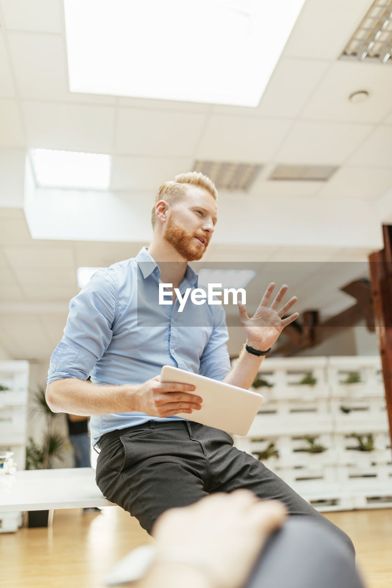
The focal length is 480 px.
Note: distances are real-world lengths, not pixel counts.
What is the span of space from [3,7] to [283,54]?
1.59m

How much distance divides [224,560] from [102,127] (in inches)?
138

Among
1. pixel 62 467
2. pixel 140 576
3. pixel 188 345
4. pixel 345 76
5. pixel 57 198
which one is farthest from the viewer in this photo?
pixel 62 467

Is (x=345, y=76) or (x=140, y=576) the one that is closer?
(x=140, y=576)

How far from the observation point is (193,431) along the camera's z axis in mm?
1353

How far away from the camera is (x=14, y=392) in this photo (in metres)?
4.36

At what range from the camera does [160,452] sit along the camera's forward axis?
1178 millimetres

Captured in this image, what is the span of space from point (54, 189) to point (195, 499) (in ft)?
12.4

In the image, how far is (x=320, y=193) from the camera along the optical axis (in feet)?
15.2

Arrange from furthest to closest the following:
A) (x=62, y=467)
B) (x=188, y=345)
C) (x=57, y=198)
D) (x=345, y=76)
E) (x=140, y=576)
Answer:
(x=62, y=467) → (x=57, y=198) → (x=345, y=76) → (x=188, y=345) → (x=140, y=576)

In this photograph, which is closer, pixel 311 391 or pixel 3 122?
pixel 3 122

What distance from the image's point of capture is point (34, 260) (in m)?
4.79

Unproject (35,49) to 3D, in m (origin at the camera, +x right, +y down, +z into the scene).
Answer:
(-0.93, -1.43, 2.81)

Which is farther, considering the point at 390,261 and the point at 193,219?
the point at 390,261

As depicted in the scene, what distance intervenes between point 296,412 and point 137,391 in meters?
4.07

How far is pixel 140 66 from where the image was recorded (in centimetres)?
316

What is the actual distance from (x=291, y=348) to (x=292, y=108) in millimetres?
5633

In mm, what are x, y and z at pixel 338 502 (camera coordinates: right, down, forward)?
(1337, 1956, 4523)

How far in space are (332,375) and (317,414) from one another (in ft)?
1.38

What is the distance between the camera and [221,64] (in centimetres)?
319

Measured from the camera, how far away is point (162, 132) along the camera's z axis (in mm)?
3549

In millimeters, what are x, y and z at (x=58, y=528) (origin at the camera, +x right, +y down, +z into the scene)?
(-1128, 1926, 3957)

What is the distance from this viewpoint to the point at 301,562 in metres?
0.34
